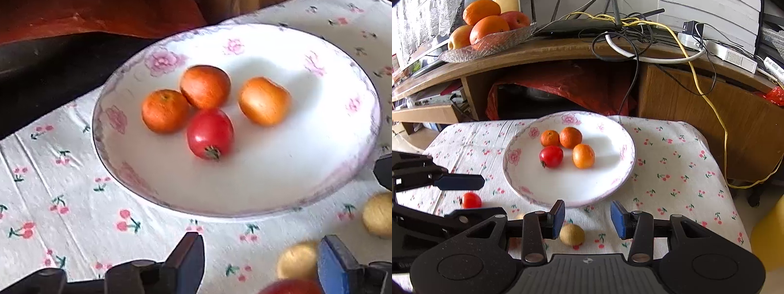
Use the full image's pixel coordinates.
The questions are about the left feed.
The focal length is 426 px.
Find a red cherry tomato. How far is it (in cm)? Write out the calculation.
Pixel: (209, 135)
Endpoints: (185, 135), (234, 135)
Apparent size = 234 - 185 = 49 px
Physical size ≈ 2.9 cm
Distance from the camera = focal length × physical size / apparent size = 426 × 2.9 / 49 = 25.2 cm
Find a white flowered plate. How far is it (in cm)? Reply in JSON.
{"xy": [316, 171], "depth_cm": 25.3}
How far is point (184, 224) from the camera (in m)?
0.237
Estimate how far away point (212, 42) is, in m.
0.325
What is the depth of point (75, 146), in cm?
27.4
